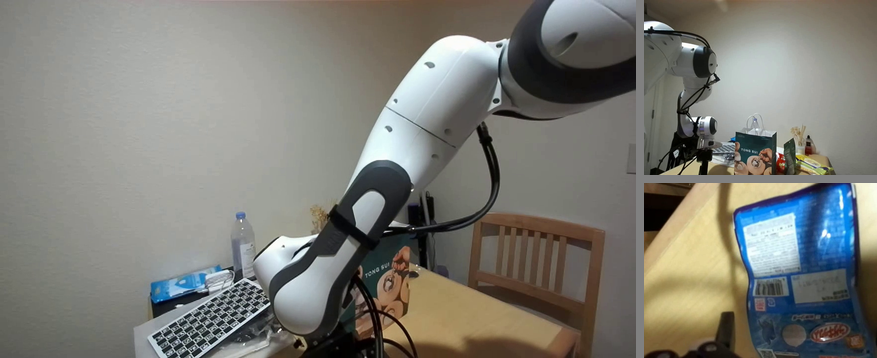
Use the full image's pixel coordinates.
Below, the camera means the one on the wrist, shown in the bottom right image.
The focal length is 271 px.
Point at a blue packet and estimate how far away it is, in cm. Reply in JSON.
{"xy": [804, 307], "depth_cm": 17.3}
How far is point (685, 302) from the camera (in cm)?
25.6
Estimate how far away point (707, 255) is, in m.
0.228
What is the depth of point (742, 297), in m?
0.218
